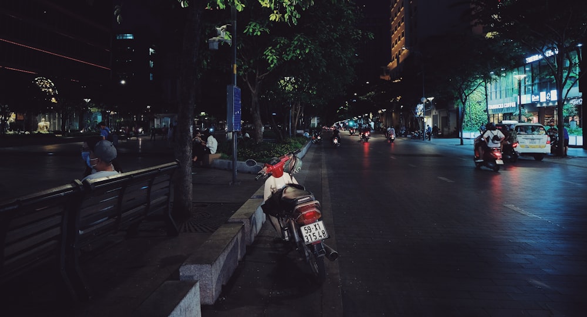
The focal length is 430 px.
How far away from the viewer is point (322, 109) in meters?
59.4

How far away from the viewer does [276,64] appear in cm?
1645

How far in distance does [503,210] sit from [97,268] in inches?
278

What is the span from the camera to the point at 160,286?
2939 millimetres

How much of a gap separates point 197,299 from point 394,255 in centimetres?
304

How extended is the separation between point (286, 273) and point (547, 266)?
2.97 metres

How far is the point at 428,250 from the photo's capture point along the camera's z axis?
5641 millimetres

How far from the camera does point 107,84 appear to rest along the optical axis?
2199 inches

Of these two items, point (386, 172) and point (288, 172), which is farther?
point (386, 172)

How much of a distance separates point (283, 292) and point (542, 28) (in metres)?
21.4

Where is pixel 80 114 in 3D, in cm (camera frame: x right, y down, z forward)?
(-2937, -604, 5994)

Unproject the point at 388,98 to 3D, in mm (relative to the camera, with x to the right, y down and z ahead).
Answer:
(14623, -9134, 66562)

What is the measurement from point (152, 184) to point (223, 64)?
1496 centimetres

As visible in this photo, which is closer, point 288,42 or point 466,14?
point 288,42

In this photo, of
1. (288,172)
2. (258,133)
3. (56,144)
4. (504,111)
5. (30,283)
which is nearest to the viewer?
(30,283)

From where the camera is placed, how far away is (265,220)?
283 inches

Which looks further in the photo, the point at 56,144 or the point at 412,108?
the point at 412,108

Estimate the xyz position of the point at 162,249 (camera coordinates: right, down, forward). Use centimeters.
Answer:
(-163, 114, 540)

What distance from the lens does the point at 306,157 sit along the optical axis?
23.5 meters

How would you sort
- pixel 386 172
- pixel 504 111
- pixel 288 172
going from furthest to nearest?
1. pixel 504 111
2. pixel 386 172
3. pixel 288 172

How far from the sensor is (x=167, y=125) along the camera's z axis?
73.9 m

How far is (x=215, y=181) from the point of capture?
1254 cm

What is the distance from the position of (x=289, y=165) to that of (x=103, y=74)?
80463 mm
